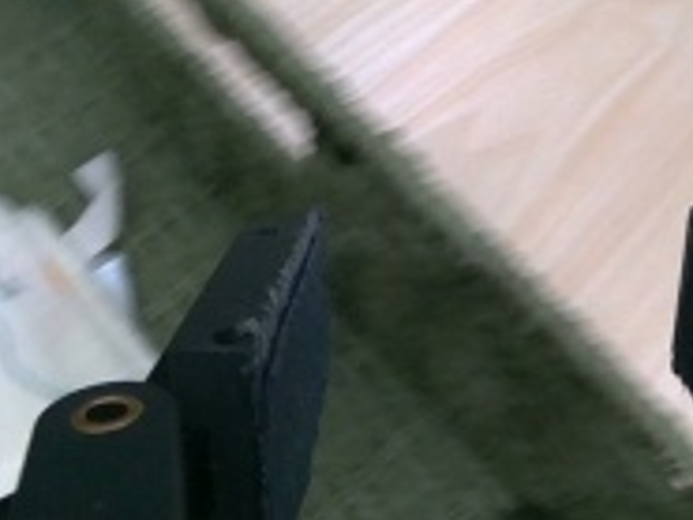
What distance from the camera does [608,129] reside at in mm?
295

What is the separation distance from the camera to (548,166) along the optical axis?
0.941ft

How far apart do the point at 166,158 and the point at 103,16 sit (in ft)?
0.15

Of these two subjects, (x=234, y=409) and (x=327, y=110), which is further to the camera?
(x=327, y=110)

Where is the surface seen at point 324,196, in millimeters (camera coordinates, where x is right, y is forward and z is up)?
(-5, 193, 15)

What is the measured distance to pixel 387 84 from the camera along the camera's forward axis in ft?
0.96

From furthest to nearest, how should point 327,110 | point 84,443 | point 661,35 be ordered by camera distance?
point 661,35
point 327,110
point 84,443

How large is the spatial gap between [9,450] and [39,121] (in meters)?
0.11

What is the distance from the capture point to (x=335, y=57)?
0.29 meters

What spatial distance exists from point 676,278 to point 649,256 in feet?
0.04

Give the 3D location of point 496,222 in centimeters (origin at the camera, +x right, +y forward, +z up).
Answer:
(5.2, 27.8, 1.3)

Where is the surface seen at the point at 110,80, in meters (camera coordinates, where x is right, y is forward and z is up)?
(-0.076, 0.274, 0.059)

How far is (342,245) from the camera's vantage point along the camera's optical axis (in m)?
0.21

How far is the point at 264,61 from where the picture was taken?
160 mm

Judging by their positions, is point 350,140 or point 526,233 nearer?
point 350,140

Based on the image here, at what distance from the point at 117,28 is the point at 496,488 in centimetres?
17.9

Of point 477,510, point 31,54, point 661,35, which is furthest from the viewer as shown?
point 661,35

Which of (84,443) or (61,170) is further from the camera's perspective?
(61,170)

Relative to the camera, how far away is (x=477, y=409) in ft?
0.71

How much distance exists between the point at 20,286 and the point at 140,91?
0.07 meters

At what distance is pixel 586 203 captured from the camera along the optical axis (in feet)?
0.93

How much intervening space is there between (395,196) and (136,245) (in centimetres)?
12.6

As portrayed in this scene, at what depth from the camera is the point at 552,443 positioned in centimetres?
18.2
